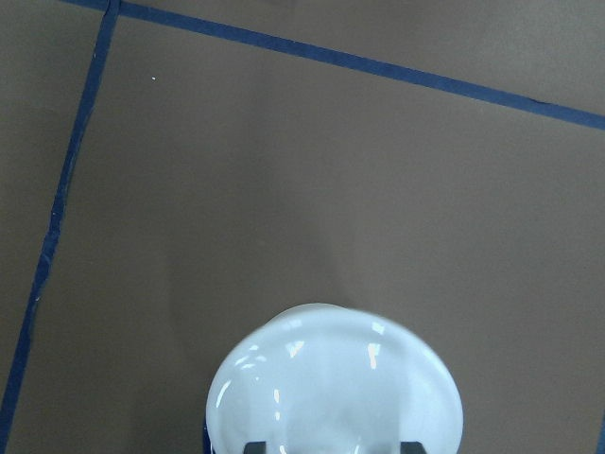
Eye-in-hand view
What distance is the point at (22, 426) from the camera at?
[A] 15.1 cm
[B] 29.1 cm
B

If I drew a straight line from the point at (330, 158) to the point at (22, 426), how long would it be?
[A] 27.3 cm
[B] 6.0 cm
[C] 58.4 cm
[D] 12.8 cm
A

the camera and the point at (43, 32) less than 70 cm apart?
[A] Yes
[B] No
A

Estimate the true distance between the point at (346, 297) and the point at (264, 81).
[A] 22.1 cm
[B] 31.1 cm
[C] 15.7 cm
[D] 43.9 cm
C

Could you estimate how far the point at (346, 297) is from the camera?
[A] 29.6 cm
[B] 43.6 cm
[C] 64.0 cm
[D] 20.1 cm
A

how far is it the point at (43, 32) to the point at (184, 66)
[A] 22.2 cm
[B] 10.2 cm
B

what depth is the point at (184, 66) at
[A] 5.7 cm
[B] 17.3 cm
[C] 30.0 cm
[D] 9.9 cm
C

